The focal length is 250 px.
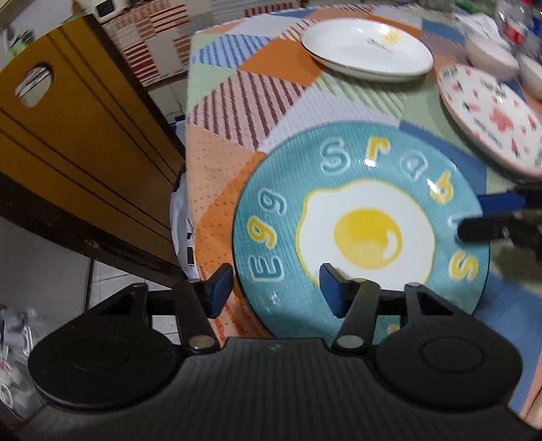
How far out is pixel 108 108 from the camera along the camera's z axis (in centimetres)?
36.9

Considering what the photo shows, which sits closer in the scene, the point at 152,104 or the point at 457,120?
the point at 457,120

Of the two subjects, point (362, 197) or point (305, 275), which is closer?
point (305, 275)

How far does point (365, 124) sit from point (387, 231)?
0.100 meters

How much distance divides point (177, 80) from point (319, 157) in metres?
1.315

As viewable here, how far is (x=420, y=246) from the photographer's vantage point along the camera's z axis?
18.4cm

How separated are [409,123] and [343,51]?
0.584 ft

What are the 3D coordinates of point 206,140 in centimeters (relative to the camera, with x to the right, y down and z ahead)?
(-7.8, -8.1, 27.3)

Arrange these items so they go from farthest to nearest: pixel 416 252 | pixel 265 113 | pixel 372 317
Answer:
pixel 265 113 > pixel 416 252 > pixel 372 317

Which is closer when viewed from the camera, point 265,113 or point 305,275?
point 305,275

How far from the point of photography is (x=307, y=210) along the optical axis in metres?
0.212

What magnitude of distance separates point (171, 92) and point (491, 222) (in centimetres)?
150.2

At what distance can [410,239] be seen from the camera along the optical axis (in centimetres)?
18.9

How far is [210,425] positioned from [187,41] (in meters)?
1.397

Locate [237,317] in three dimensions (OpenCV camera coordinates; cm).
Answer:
(-2.8, 7.9, 17.7)

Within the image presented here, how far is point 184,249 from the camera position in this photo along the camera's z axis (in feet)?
1.699

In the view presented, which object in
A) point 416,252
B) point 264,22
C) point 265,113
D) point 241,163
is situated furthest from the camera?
point 264,22

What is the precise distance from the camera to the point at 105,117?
36.3 cm

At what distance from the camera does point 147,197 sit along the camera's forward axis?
0.468m

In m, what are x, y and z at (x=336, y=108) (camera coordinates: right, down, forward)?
(0.073, -0.123, 0.279)

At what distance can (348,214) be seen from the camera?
0.678ft

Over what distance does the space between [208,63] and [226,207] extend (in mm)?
293

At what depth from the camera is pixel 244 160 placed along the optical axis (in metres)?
0.254
